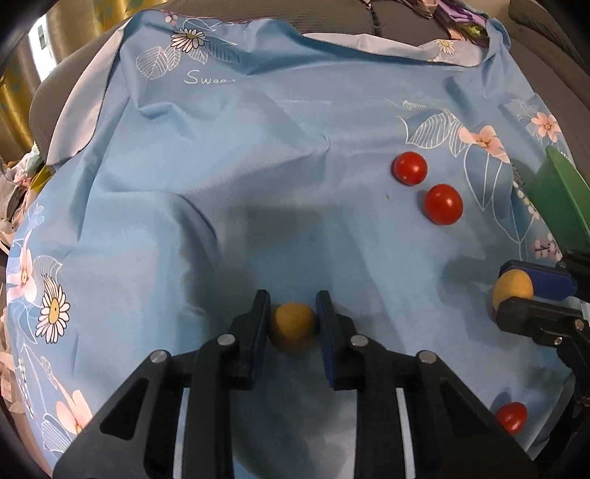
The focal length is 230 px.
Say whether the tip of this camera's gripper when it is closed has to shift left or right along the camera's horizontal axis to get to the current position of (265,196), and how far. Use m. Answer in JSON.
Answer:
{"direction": "left", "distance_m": 0.020}

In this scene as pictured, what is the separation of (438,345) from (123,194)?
0.234m

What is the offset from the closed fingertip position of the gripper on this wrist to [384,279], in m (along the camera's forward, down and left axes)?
(0.002, -0.011, -0.055)

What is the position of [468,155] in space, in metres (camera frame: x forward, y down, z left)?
(0.165, -0.085, -0.172)

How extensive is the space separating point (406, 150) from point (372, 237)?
9.3cm

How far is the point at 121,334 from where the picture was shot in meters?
0.103

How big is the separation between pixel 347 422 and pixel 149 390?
3.91 inches

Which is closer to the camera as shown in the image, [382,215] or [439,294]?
[439,294]

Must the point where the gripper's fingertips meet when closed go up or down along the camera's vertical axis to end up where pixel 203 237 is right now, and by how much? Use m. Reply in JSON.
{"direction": "up", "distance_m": 0.037}

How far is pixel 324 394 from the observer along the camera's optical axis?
0.099 meters

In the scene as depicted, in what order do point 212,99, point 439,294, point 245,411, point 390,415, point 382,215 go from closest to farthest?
1. point 390,415
2. point 245,411
3. point 439,294
4. point 382,215
5. point 212,99

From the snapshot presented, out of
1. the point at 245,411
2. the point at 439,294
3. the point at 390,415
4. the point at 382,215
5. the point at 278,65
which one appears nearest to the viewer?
the point at 390,415

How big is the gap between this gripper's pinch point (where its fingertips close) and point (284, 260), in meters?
0.025

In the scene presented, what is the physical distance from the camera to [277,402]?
0.315 ft

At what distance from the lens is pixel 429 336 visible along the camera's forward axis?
0.368 ft

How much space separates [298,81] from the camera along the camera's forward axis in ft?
0.873

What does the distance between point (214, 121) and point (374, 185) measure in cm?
14.7

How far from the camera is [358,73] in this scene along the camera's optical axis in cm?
29.5

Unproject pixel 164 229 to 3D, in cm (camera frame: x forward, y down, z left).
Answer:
(11.3, -0.6, 7.4)

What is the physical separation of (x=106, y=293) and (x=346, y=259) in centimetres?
16.7

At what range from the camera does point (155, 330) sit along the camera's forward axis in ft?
0.324

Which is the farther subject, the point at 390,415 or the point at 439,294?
the point at 439,294

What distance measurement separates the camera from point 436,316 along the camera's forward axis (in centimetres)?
11.8

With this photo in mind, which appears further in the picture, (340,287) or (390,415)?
(340,287)

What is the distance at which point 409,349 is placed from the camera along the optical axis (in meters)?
0.110

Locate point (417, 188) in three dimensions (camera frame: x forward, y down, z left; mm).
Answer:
(170, -45, -103)

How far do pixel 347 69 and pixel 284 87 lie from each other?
0.501 feet
